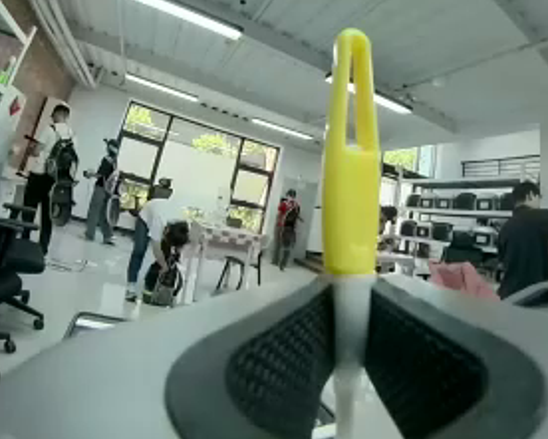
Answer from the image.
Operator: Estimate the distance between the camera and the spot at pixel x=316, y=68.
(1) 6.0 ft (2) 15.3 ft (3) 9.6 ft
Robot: (3)
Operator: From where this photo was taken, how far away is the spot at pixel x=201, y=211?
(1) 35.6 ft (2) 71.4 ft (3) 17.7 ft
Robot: (3)
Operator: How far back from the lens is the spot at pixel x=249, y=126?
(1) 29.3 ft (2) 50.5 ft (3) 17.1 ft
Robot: (3)
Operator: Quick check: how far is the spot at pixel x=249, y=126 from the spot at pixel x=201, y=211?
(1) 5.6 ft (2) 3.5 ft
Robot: (1)
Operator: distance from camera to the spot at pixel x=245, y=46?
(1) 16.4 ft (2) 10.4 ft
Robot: (2)
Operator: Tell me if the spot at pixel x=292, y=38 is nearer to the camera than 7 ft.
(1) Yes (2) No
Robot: (2)
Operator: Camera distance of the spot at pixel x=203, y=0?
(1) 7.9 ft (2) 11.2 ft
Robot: (1)
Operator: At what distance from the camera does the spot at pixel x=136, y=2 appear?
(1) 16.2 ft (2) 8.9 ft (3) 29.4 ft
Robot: (2)
